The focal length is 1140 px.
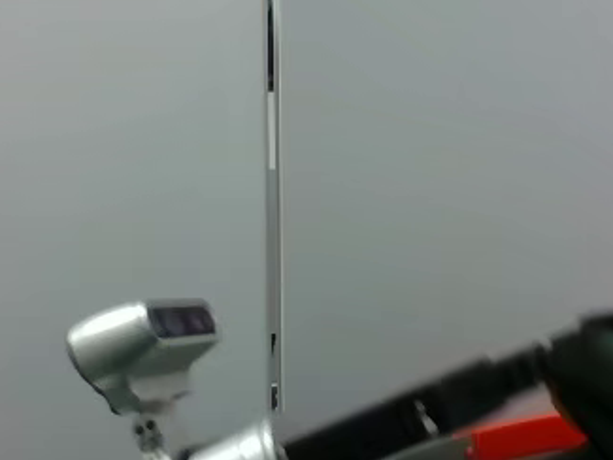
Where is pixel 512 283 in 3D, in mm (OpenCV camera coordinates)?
(140, 36, 773)

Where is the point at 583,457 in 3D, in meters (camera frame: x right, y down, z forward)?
(0.143, 0.117, 0.581)

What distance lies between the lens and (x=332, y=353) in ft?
2.472

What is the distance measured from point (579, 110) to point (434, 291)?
157 millimetres

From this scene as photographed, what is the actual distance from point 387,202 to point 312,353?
112 mm

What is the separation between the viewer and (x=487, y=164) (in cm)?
76.7

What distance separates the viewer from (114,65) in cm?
74.0

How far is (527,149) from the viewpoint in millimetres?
771

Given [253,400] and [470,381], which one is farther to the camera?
[253,400]

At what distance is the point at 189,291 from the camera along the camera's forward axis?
74.3 centimetres

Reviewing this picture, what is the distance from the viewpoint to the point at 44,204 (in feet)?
2.422

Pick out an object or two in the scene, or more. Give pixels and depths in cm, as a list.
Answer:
- small orange-red strip (527, 440): 74.7 cm

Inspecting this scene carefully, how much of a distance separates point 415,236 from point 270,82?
0.139 meters

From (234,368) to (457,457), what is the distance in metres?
0.158

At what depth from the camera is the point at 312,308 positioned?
75.2cm

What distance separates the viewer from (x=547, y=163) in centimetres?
77.4

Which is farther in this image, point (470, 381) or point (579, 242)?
point (579, 242)
